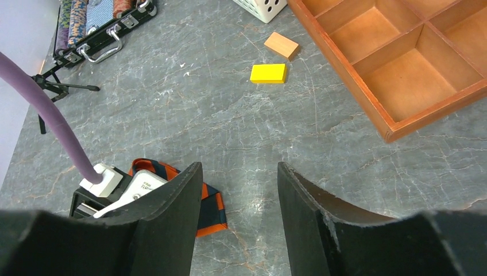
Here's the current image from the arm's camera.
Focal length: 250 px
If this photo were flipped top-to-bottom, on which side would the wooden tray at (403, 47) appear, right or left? right
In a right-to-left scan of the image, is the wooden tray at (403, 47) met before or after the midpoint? before
